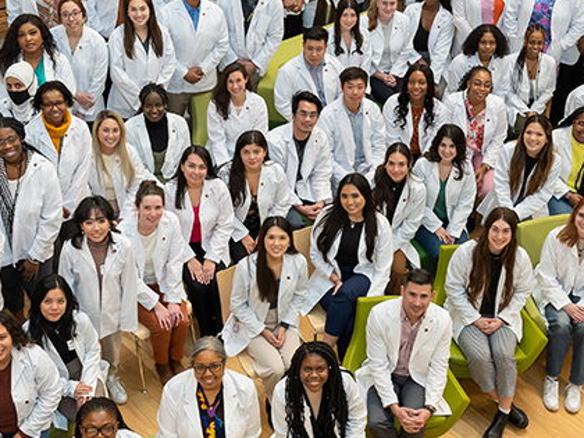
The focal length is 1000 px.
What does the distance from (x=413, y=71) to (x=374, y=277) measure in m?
1.43

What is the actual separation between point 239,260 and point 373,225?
73cm

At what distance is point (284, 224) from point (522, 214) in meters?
1.81

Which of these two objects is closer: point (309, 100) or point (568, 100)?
point (309, 100)

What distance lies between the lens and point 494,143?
20.7ft

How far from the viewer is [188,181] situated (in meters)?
5.26

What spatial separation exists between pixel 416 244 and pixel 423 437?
1519 millimetres

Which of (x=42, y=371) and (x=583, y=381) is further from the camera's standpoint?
(x=583, y=381)

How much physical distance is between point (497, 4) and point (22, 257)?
3960mm

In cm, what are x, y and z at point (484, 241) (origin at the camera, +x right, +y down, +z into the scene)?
(98, 11, 509)

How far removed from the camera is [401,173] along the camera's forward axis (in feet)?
18.2

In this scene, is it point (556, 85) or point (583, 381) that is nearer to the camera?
point (583, 381)

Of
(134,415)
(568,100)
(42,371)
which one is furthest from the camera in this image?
(568,100)

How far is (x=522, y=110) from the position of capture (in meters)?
6.74

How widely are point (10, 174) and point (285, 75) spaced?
2127 millimetres

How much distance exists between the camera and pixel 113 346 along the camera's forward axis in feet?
17.0

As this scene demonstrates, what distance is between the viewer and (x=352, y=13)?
655cm

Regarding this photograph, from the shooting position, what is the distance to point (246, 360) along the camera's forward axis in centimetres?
557

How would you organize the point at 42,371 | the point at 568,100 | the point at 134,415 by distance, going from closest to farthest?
1. the point at 42,371
2. the point at 134,415
3. the point at 568,100

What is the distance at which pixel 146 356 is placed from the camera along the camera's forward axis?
5.53 metres

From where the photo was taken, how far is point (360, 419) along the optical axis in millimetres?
4443

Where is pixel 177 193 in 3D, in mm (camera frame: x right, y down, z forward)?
(-613, -133, 5292)

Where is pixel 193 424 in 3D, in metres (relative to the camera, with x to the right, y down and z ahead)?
(-0.42, 0.88, 4.24)
